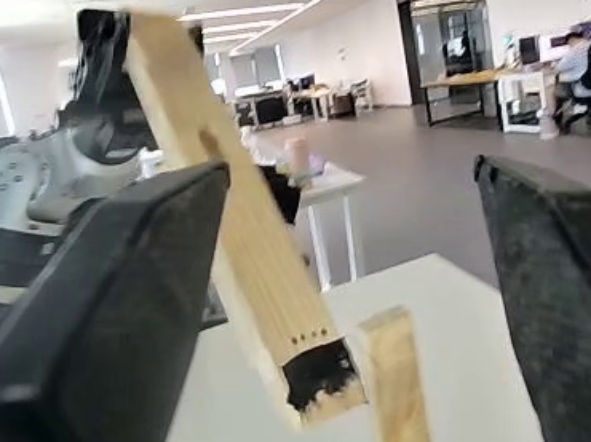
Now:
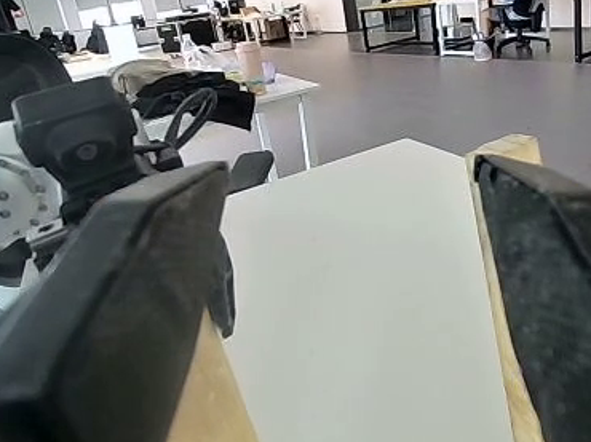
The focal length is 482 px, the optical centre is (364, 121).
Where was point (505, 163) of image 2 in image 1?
on the gripper
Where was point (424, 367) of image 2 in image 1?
out of view
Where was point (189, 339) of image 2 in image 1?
on the gripper
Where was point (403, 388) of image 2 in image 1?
out of view
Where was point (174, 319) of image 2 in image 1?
on the gripper
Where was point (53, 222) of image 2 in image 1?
hidden
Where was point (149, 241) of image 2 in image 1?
on the gripper
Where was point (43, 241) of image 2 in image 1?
hidden
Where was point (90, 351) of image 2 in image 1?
on the gripper
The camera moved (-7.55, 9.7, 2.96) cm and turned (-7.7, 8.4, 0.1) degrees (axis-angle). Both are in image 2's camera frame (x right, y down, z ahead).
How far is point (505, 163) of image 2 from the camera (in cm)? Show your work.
In image 1: it moves with the camera, so can't triangulate
Estimated depth ≈ 9.2 cm
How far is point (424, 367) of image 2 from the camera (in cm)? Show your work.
In image 1: out of view, so can't triangulate
Estimated depth ≈ 37.9 cm
